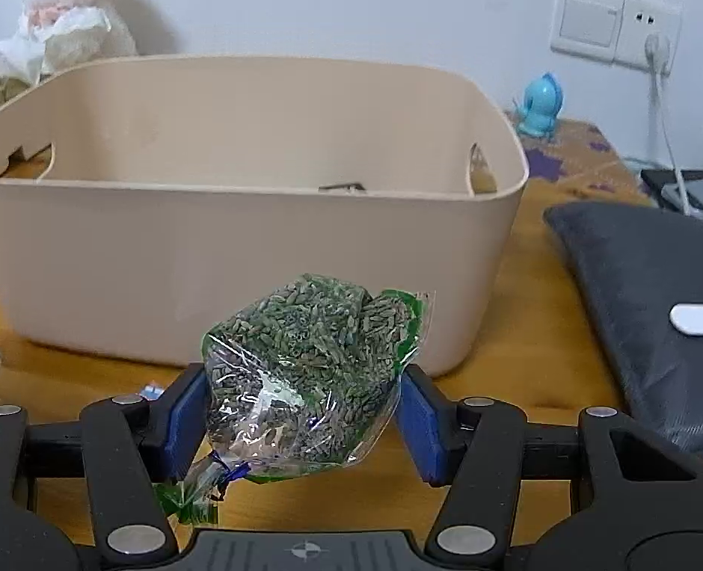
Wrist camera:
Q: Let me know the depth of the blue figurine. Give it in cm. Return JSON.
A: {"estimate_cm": 57.0}
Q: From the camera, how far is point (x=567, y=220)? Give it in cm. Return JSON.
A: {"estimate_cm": 38.2}
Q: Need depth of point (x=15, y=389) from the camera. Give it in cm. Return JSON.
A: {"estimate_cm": 26.6}
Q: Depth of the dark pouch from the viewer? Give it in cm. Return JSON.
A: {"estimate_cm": 27.6}
